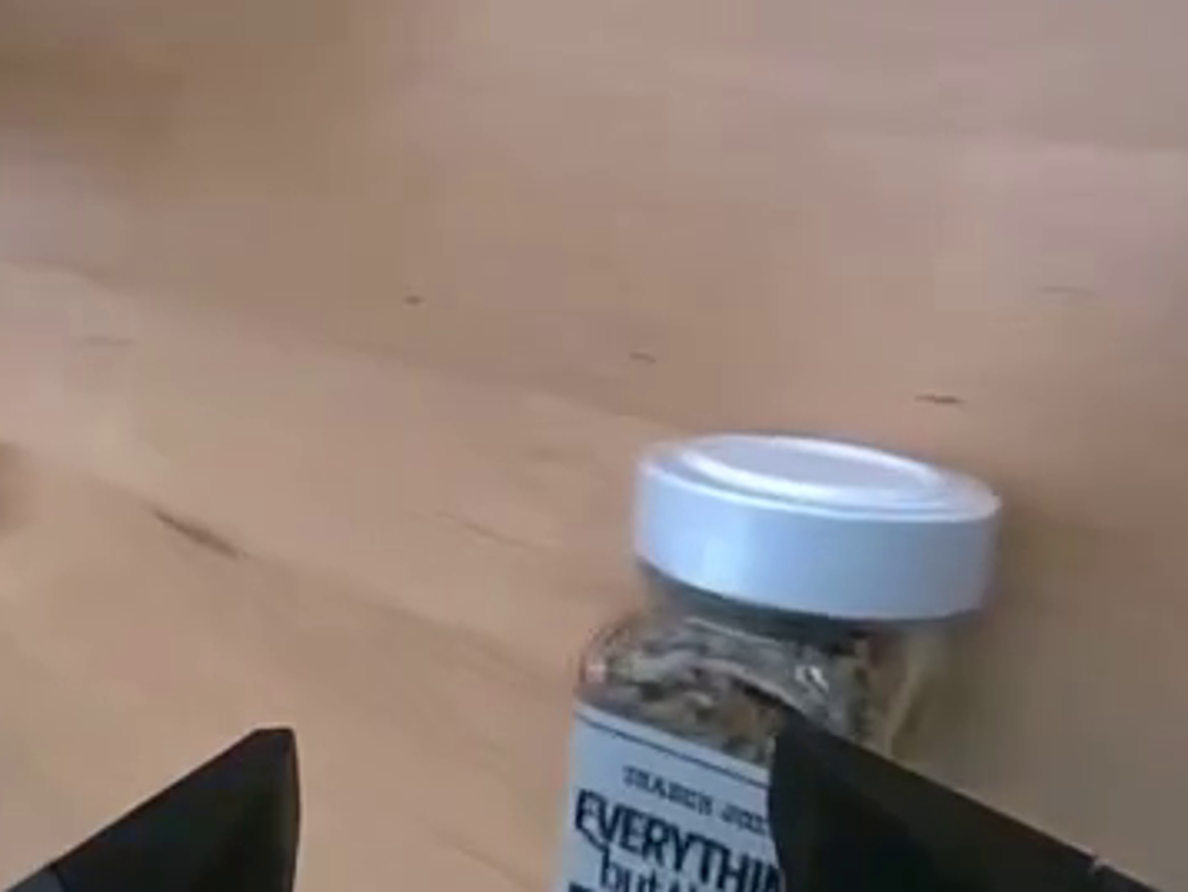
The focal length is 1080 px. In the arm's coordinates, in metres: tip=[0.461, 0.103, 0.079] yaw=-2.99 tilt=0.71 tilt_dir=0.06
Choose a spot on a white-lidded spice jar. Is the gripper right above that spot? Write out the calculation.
White-lidded spice jar: pixel (813, 540)
Where the gripper would land: (724, 681)
Error right in the image ≈ 0.009 m
Error up in the image ≈ 0.020 m
Image right, in the arm's axes = (cos(yaw), sin(yaw)) = (cos(-2.99), sin(-2.99)) = (-0.989, -0.151)
Image up, in the arm's axes = (-sin(yaw), cos(yaw)) = (0.151, -0.989)
Move = error right × image right + error up × image up = 0.009 × (-0.989, -0.151) + 0.020 × (0.151, -0.989) = (-0.006, -0.021) m
Target = tip + move = (0.461, 0.103) + (-0.006, -0.021) = (0.455, 0.082) m
Length of the move = √((-0.006)² + (-0.021)²) = 0.022 m
Lined up (within 0.02 m)? 0.022 ≥ 0.02, so no
